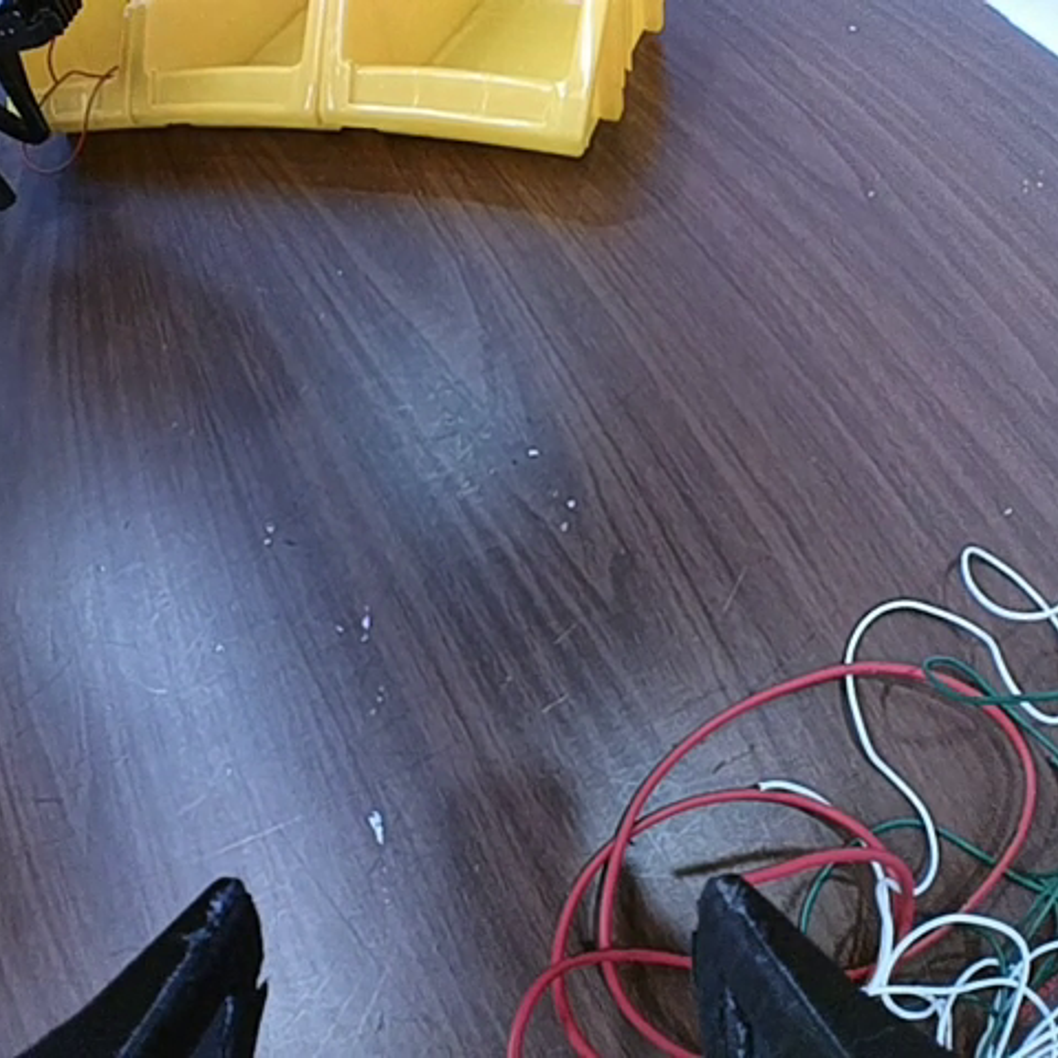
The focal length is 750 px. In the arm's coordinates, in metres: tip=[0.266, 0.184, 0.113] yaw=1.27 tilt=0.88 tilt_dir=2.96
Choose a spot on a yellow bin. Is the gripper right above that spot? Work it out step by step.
Yellow bin: at (201, 78)
Where the gripper would land: (532, 895)
Error right in the image ≈ -0.136 m
Error up in the image ≈ 0.339 m
Image right, in the arm's axes = (cos(yaw), sin(yaw)) = (cos(1.27), sin(1.27)) = (0.296, 0.955)
Image up, in the arm's axes = (-sin(yaw), cos(yaw)) = (-0.955, 0.296)
Move = error right × image right + error up × image up = -0.136 × (0.296, 0.955) + 0.339 × (-0.955, 0.296) = (-0.364, -0.030) m
Target = tip + move = (0.266, 0.184) + (-0.364, -0.030) = (-0.098, 0.154) m
Length of the move = √((-0.364)² + (-0.030)²) = 0.365 m
Lined up (within 0.02 m)? 0.365 ≥ 0.02, so no
